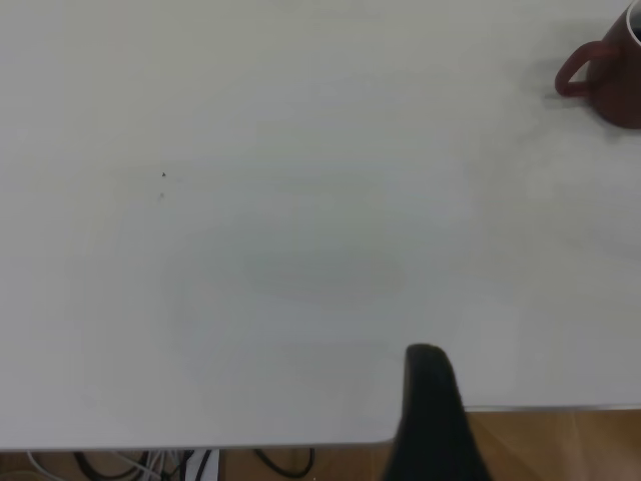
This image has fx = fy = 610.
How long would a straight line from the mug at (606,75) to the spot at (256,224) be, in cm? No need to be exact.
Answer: About 32 centimetres.
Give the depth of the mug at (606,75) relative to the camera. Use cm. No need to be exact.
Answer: About 53 centimetres.
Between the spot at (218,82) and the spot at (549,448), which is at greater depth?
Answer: The spot at (549,448).
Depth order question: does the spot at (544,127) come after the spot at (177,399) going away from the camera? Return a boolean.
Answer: True
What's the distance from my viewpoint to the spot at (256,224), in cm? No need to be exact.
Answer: About 52 centimetres.
